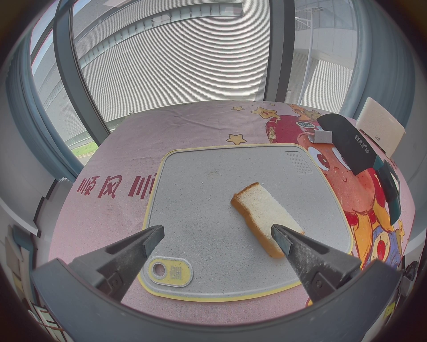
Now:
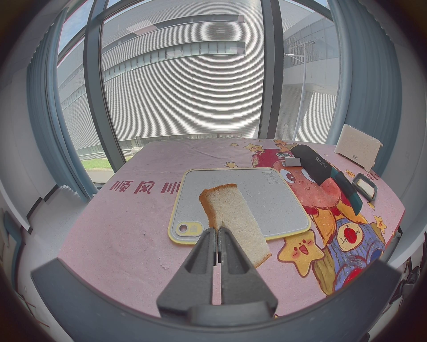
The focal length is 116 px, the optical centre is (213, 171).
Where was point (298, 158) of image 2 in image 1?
[329, 132]
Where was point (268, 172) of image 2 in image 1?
[293, 152]
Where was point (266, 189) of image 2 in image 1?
[297, 185]
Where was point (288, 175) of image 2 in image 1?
[319, 157]
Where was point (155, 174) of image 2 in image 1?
[125, 162]
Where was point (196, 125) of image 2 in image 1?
[188, 89]
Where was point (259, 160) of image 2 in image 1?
[276, 131]
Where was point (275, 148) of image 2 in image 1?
[293, 115]
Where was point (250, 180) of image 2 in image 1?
[270, 167]
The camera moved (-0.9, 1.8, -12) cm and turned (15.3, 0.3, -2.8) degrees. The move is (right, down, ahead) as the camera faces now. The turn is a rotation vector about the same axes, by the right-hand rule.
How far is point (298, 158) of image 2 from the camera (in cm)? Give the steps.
Match in image 1: (329, 132)
Lens distortion: too large to triangulate
Estimated depth ≈ 31.8 cm
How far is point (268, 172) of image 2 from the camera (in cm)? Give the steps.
Match in image 1: (293, 152)
Lens distortion: too large to triangulate
Estimated depth ≈ 30.3 cm
